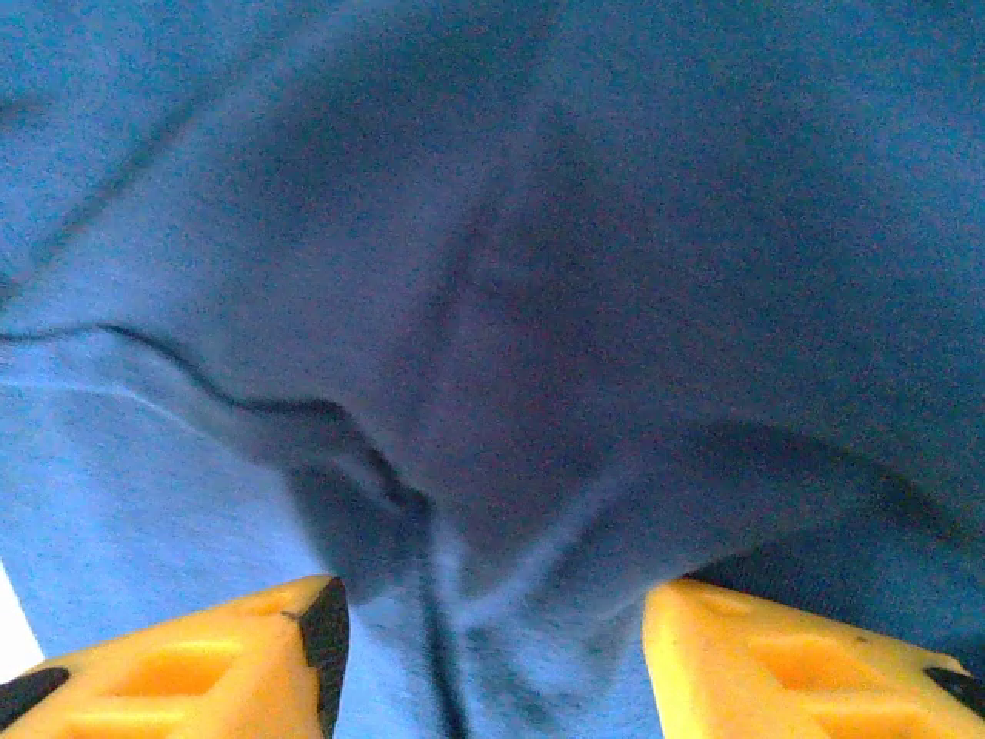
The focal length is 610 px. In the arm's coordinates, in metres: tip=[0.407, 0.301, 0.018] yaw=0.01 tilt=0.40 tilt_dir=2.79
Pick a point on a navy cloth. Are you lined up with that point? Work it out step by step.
Navy cloth: pixel (504, 314)
Spot straight below the gripper: (497, 604)
Offset right in the image ~ -0.003 m
Offset up in the image ~ 0.044 m
Image right, in the arm's axes = (cos(yaw), sin(yaw)) = (cos(0.01), sin(0.01)) = (1.000, 0.010)
Image up, in the arm's axes = (-sin(yaw), cos(yaw)) = (-0.010, 1.000)
Move = offset right * image right + offset up * image up = -0.003 * (1.000, 0.010) + 0.044 * (-0.010, 1.000) = (-0.003, 0.044) m
Target = tip + move = (0.407, 0.301) + (-0.003, 0.044) = (0.404, 0.345) m
Length of the move = sqrt((-0.003)**2 + 0.044**2) = 0.044 m
Lined up (within 0.02 m)? 0.044 >= 0.02, so no
